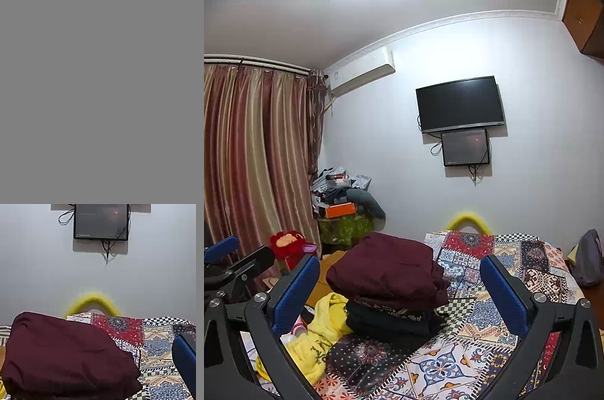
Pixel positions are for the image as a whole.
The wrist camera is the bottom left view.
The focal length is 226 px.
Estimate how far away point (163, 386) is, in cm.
57.8
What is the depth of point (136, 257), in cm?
164.9
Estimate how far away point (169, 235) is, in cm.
159.7
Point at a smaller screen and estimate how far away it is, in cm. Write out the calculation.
Location: (101, 219)
Endpoints: (73, 220), (129, 222)
Size in the image = sqrt((129 - 73)^2 + (222 - 220)^2) = 56 px
Physical size ≈ 39.8 cm
Depth = focal length * physical size / size in the image = 226 * 39.8 / 56 = 160.6 cm
